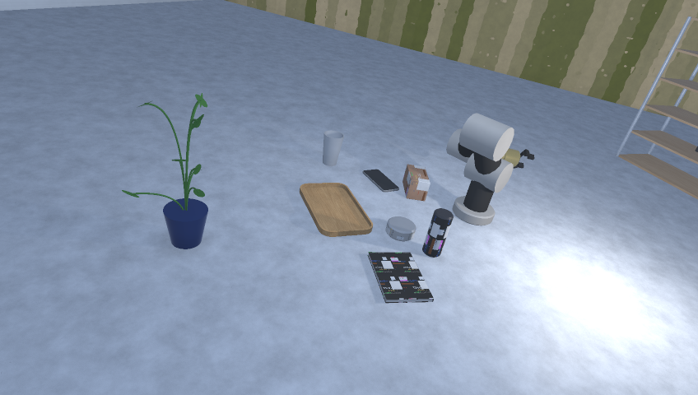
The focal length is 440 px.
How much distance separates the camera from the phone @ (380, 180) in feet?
Somewhere near 5.1 feet.
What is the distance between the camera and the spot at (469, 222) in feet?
Approximately 4.6 feet.
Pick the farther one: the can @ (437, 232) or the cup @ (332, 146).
It's the cup.
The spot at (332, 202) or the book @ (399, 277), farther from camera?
The spot at (332, 202) is farther.
